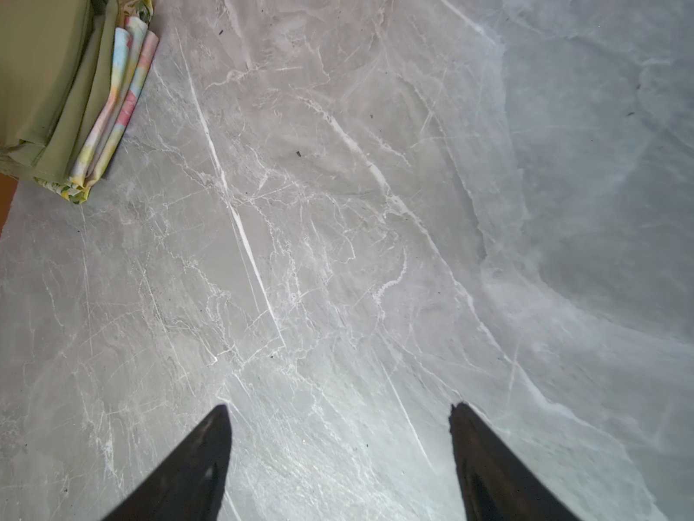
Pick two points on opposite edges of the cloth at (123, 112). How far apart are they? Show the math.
Real span: about 17.7 cm
Opposite edges: (98, 178), (154, 35)
Span in the image = sqrt((154 - 98)^2 + (178 - 35)^2) = 154 px
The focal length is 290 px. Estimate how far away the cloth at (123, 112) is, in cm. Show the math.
Depth = focal length * real span / span in the image = 290 * 17.7 / 154 = 33.3 cm
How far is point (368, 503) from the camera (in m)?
0.195
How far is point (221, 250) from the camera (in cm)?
27.5
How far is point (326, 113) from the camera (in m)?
0.257
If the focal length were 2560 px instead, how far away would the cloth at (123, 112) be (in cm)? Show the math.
Depth = focal length * real span / span in the image = 2560 * 17.7 / 154 = 294.2 cm
